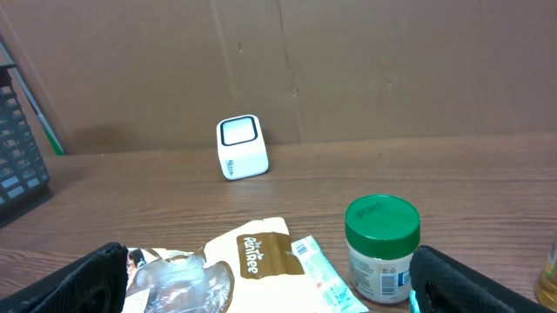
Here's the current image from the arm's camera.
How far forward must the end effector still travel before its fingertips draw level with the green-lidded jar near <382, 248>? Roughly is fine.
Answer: 0.11 meters
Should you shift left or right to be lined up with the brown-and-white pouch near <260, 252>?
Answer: Left
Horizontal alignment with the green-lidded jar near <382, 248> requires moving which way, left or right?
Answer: Right
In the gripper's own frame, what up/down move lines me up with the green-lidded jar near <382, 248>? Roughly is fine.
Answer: 0.10 meters down
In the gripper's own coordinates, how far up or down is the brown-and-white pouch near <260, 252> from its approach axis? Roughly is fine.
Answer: 0.15 meters down
